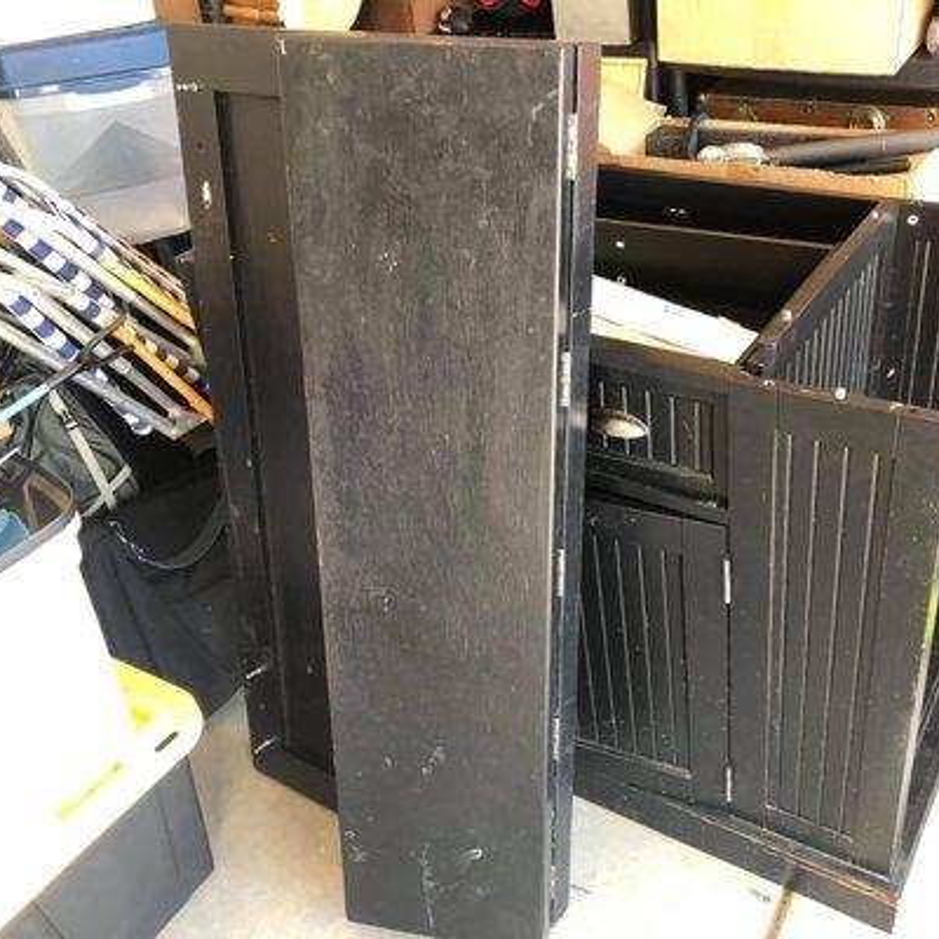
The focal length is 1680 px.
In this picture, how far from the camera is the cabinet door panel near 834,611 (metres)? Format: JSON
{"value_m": 2.24}
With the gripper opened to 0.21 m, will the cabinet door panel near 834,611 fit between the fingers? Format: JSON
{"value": false}
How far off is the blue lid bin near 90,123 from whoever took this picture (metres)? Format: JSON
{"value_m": 2.90}
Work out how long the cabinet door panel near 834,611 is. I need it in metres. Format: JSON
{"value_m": 0.59}
